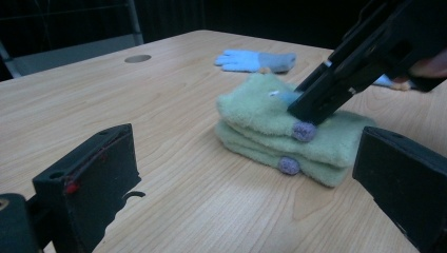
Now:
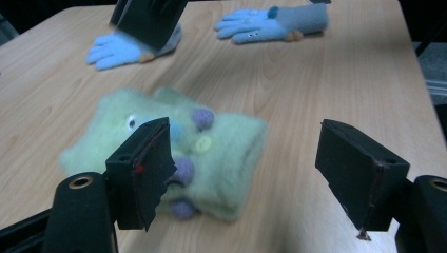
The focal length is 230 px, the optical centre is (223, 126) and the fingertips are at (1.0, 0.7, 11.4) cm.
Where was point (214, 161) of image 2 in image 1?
[332, 132]
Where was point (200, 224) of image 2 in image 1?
[301, 182]
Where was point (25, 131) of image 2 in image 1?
[166, 92]
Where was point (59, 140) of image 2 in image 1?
[191, 103]
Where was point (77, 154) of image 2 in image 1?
[235, 98]
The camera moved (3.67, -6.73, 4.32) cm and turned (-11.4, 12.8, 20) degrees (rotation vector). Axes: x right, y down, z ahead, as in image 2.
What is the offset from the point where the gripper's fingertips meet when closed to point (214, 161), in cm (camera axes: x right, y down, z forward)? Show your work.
Match in image 1: (332, 132)
Lens distortion: small
Corrected for the turn = (332, 132) rotated by (11.4, -12.8, -20) degrees = (265, 60)
Disparity in y = 60 − 161 = -101 px
Pixels from centre = 60 − 126 = -66 px
Depth = (focal length × move down − pixels from centre × move ahead) ÷ disparity = (230 × (-6.73) − (-66) × 4.32) ÷ (-101) = (-1547.9 − (-285.12)) ÷ (-101) = -1262.78 ÷ (-101) = 12.5 cm
Right of the camera = (x − centre x) × depth ÷ focal length = (214 − 223) × 12.5 ÷ 230 = -0.5 cm
Down from the camera = (y − centre y) × depth ÷ focal length = (161 − 126) × 12.5 ÷ 230 = 1.9 cm
From the fingertips = (right, down, depth) − fingertips = (-0.5, 1.9, 12.5) − (1.0, 0.7, 11.4) = (-1.5, 1.2, 1.1) cm
Is that point where the fingertips would close? maybe
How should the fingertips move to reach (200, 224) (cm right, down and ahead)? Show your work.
Match in image 1: (301, 182)
Lens distortion: small
Corrected for the turn = (301, 182) rotated by (11.4, -12.8, -20) degrees = (252, 115)
Disparity in y = 115 − 224 = -109 px
Pixels from centre = 115 − 126 = -11 px
Depth = (focal length × move down − pixels from centre × move ahead) ÷ disparity = (230 × (-6.73) − (-11) × 4.32) ÷ (-109) = (-1547.9 − (-47.52)) ÷ (-109) = -1500.38 ÷ (-109) = 13.8 cm
Right of the camera = (x − centre x) × depth ÷ focal length = (200 − 223) × 13.8 ÷ 230 = -1.4 cm
Down from the camera = (y − centre y) × depth ÷ focal length = (224 − 126) × 13.8 ÷ 230 = 5.9 cm
From the fingertips = (right, down, depth) − fingertips = (-1.4, 5.9, 13.8) − (1.0, 0.7, 11.4) = (-2.4, 5.2, 2.4) cm
Is that point where the fingertips would close? no
